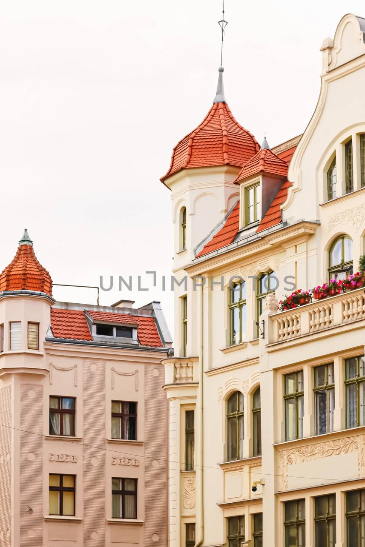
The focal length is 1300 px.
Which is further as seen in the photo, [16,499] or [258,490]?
[16,499]

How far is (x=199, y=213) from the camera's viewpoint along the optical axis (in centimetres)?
4032

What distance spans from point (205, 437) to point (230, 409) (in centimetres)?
126

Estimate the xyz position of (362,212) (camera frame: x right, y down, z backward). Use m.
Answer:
(4.60, -1.57, -33.24)

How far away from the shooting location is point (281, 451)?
32856 millimetres

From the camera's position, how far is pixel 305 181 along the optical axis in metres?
35.5

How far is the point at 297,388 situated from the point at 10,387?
46.9 feet

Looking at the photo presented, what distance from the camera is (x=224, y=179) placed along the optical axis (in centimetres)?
4032

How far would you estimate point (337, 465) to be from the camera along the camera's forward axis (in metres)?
30.8

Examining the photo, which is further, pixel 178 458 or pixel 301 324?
pixel 178 458

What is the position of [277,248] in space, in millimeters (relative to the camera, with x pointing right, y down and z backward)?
(2643, -705, -36135)

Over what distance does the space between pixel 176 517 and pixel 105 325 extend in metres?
10.8

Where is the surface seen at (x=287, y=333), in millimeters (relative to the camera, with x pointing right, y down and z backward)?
(2676, 1528, -33153)

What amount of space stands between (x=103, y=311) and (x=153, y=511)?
770 centimetres

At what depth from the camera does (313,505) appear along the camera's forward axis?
3145 cm

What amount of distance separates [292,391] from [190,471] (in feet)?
21.5

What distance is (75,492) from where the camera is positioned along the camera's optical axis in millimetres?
44123

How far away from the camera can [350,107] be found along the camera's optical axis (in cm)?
3411

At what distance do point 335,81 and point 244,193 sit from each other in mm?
5037

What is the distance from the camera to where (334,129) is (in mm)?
34639

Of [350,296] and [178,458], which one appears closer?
[350,296]
